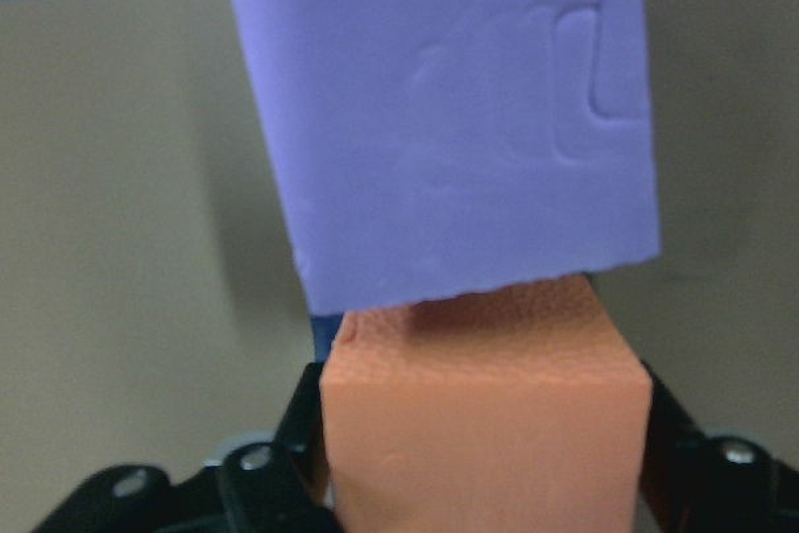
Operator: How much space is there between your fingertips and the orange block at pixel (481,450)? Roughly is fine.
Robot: 5 cm
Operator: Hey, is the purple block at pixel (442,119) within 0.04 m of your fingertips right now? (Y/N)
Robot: N
